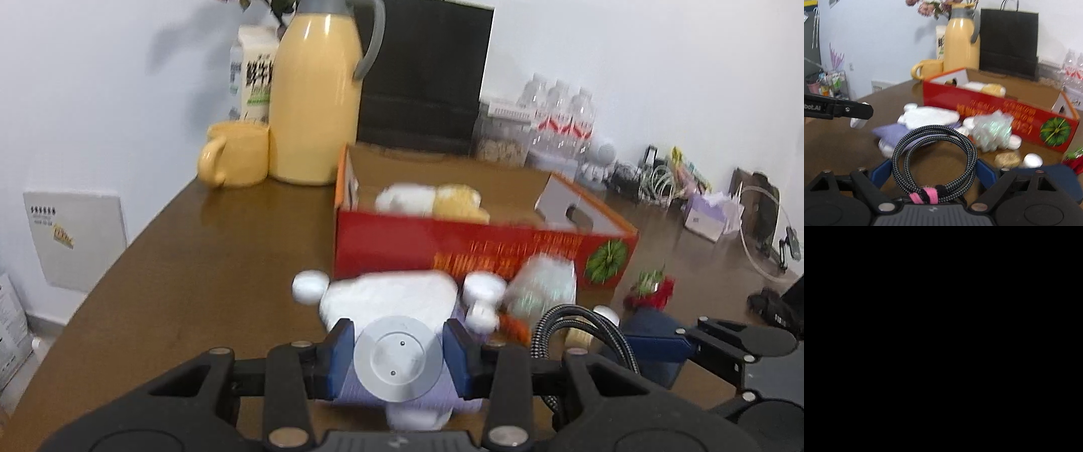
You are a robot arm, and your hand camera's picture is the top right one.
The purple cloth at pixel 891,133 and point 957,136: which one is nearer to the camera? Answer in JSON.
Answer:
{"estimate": "point 957,136"}
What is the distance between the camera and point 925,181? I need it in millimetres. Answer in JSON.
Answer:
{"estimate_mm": 181}
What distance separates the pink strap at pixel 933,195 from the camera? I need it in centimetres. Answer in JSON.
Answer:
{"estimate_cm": 9.8}
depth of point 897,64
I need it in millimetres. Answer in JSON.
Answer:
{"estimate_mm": 1052}
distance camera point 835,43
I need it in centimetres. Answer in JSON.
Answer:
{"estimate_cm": 147.9}
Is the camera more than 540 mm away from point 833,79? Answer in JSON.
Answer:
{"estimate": true}
